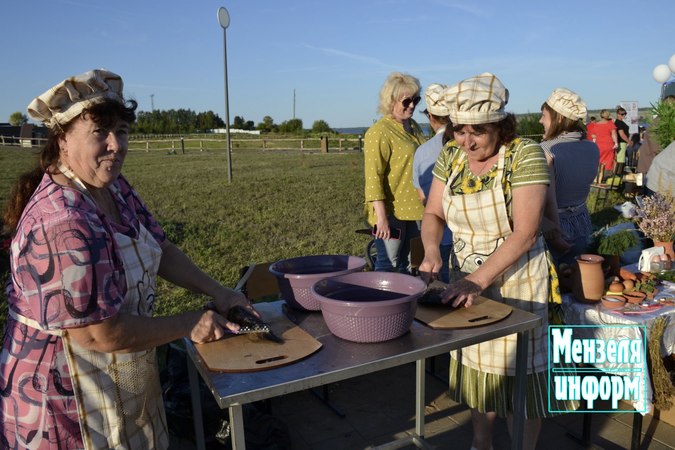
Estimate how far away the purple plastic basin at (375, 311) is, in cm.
162.5
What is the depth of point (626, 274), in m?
2.96
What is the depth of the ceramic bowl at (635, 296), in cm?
276.8
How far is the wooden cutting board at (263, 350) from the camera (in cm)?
157.4
